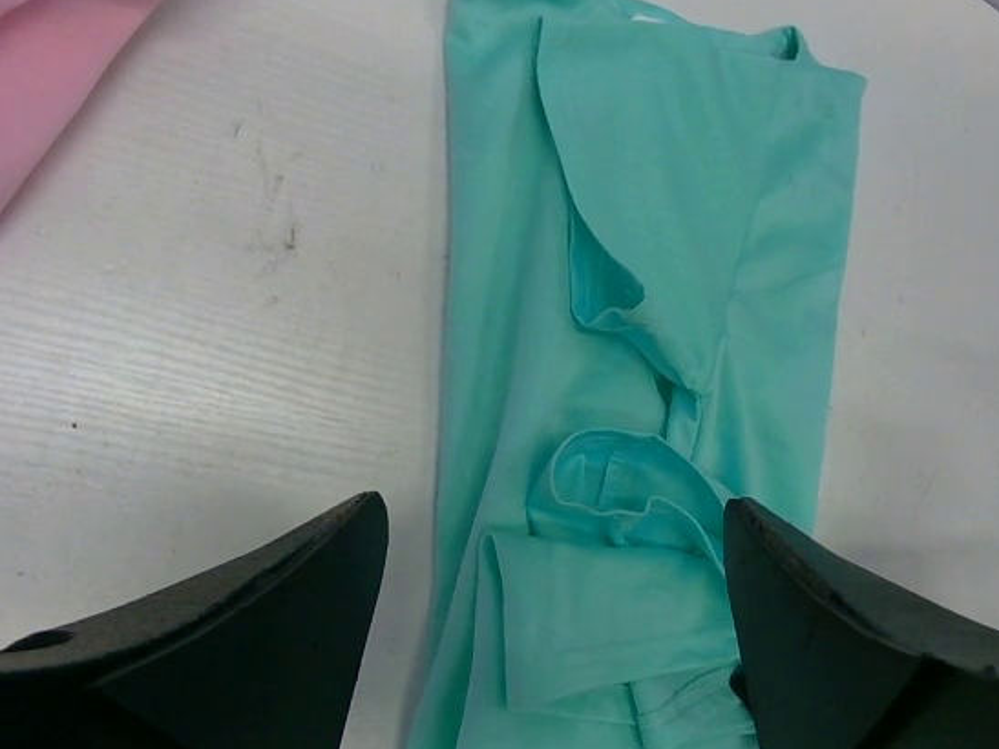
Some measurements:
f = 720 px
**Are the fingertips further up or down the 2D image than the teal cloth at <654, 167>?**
The fingertips are further down in the 2D image.

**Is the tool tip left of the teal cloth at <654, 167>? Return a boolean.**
True

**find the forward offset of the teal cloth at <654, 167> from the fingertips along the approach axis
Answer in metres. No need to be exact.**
The teal cloth at <654, 167>: 0.21 m.

